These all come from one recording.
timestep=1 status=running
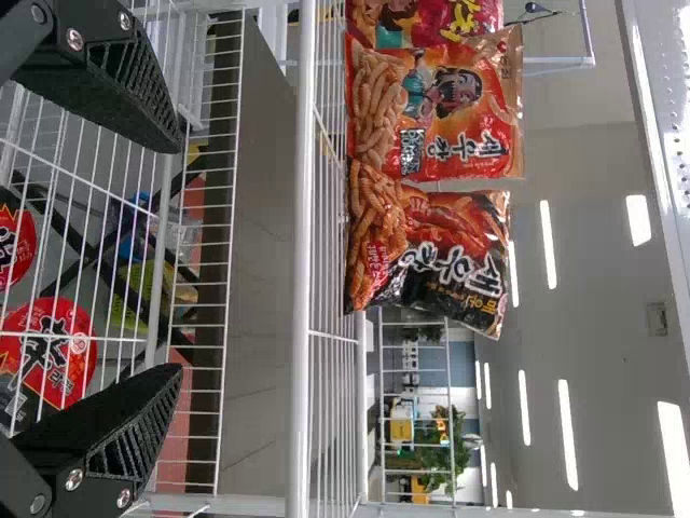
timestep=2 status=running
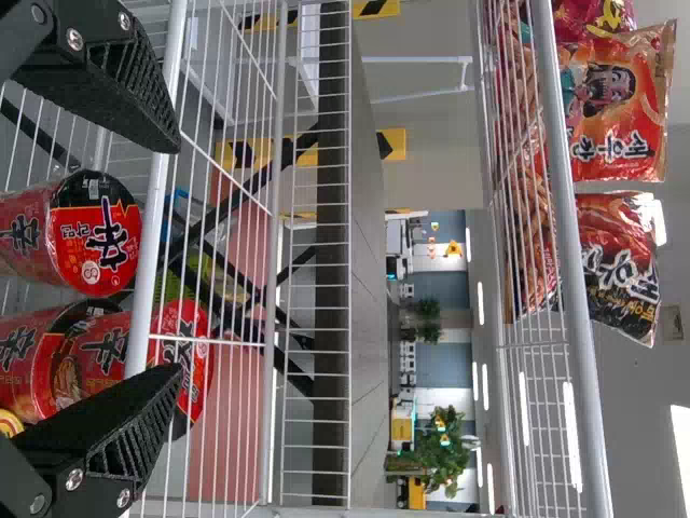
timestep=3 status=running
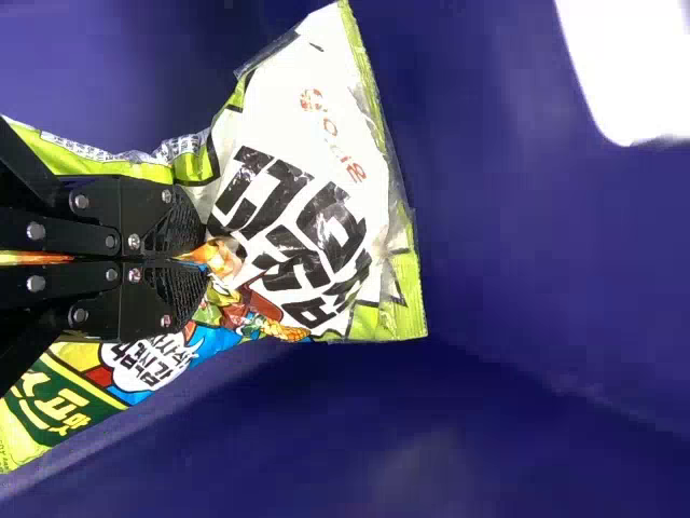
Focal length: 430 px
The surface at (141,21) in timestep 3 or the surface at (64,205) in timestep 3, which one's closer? the surface at (64,205) in timestep 3
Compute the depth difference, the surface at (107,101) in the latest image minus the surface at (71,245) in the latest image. 0.120 meters
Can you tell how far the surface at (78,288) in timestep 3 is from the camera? 0.106 meters
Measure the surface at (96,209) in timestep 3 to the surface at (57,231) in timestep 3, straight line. 0.013 meters
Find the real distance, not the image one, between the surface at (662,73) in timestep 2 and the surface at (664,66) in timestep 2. 0.012 meters
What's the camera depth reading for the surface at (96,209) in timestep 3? 0.112 meters
